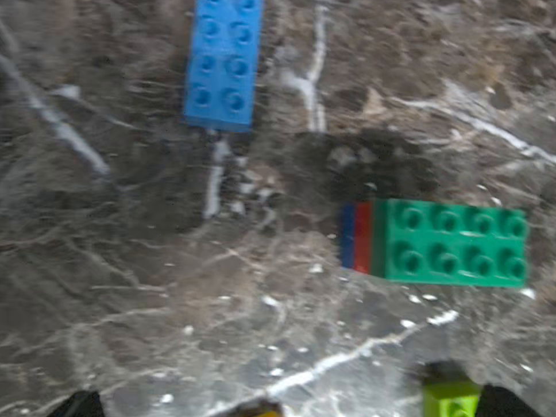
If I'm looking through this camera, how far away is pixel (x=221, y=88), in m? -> 0.185 metres
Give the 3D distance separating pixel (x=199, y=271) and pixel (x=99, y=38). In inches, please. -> 4.8 inches
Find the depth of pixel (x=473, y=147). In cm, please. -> 23.2 centimetres
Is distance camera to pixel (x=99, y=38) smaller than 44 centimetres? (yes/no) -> yes
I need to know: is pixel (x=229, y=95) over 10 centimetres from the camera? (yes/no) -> yes
